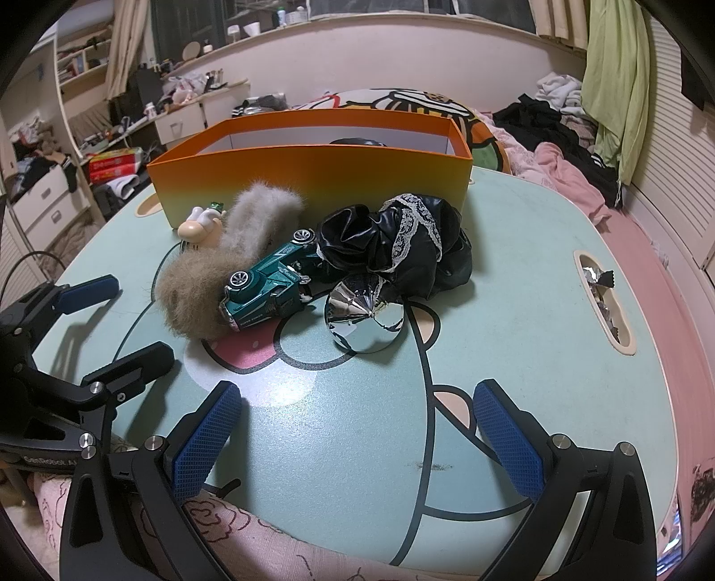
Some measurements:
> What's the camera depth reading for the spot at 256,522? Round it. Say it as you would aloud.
Seven centimetres.
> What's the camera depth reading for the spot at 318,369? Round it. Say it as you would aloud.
Twelve centimetres.
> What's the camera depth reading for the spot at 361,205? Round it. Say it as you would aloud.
Thirteen centimetres.
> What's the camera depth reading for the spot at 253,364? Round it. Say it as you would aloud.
Thirteen centimetres.
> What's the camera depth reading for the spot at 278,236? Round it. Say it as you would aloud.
Fifteen centimetres.
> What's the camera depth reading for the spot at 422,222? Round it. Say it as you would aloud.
Twelve centimetres.
